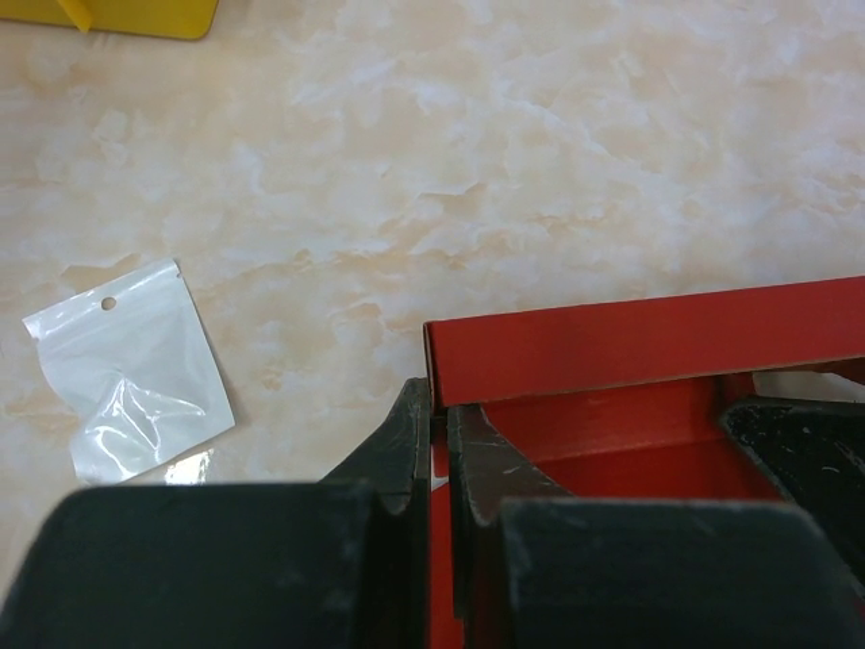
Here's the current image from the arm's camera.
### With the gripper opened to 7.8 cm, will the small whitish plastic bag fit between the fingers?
Yes

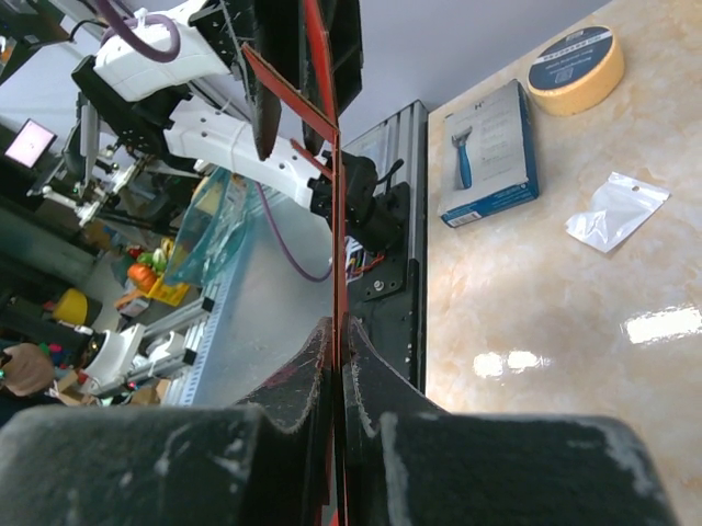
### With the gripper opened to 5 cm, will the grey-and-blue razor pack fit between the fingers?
No

